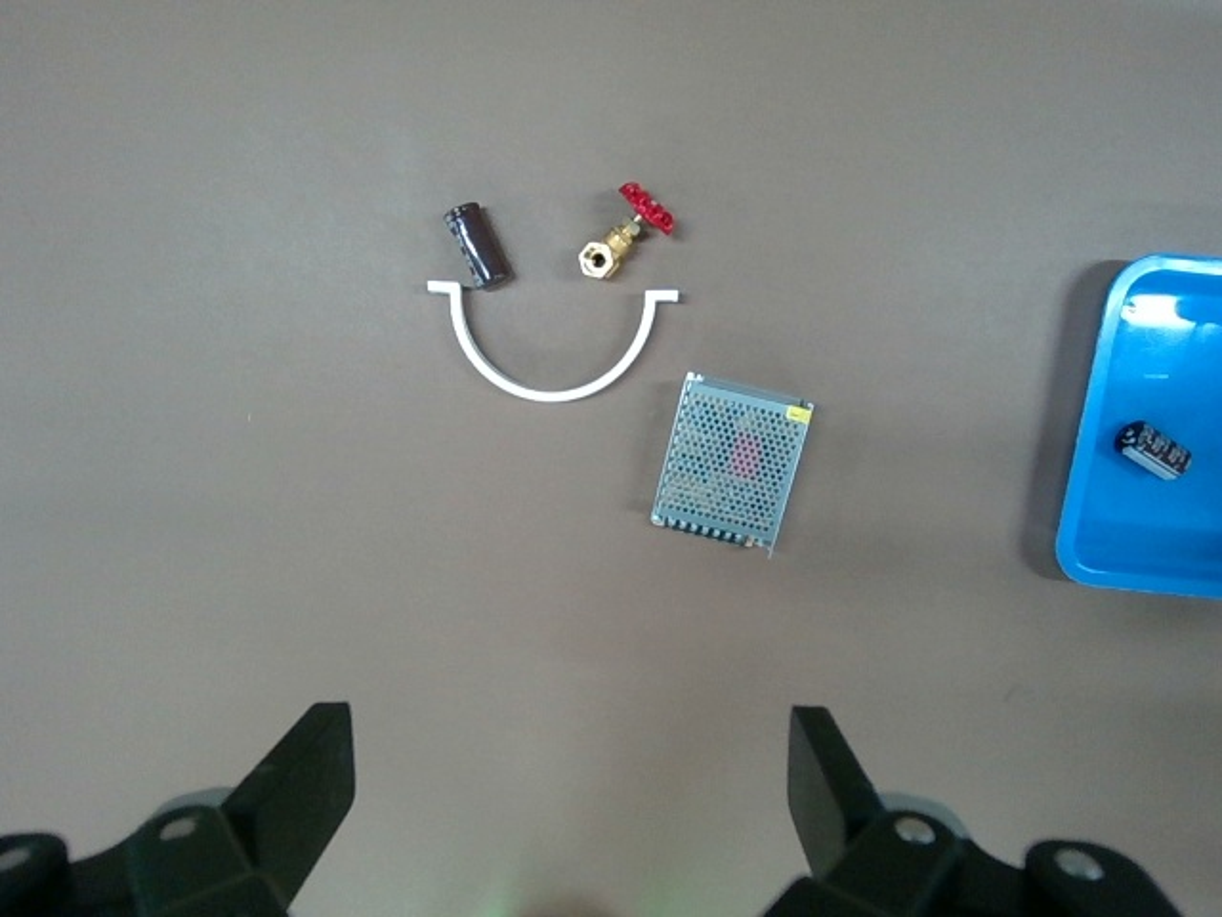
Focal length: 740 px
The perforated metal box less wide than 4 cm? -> no
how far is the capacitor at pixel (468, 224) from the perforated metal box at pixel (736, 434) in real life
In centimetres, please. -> 26.4 cm
